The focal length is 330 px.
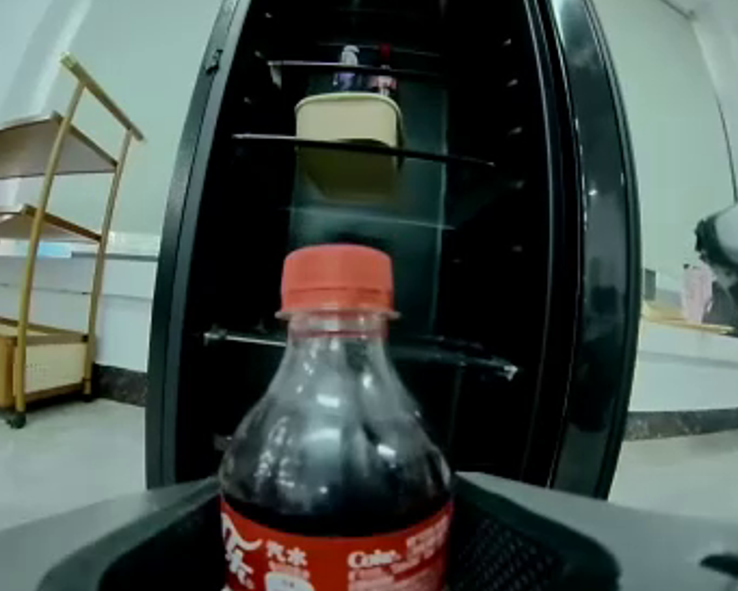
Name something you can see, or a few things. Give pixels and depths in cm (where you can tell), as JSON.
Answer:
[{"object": "soda bottle", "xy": [332, 531]}, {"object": "cream container", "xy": [351, 122], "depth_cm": 30.9}]

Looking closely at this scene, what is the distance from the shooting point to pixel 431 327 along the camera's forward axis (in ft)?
1.925

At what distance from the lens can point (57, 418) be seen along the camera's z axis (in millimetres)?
535

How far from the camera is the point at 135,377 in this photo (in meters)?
0.741

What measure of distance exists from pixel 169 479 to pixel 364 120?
39.9 centimetres

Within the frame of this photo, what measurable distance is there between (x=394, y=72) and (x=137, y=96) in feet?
3.925

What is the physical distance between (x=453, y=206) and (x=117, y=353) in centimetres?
91.0

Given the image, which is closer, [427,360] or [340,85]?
[427,360]

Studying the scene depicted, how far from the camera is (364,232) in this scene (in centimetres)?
59.7

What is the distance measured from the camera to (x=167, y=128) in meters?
0.991

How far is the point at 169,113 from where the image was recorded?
0.995 metres

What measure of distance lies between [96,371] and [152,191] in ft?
1.778

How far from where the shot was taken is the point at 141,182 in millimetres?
792

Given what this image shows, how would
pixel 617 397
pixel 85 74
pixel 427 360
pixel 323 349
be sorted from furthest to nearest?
pixel 85 74 → pixel 427 360 → pixel 617 397 → pixel 323 349

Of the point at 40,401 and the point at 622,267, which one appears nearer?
the point at 622,267

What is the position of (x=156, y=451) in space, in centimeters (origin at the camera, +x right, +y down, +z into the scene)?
(-19.9, 14.6, 24.9)

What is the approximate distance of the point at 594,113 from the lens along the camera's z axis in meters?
0.255

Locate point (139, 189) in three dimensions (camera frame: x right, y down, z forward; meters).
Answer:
(-0.646, -0.319, 0.790)
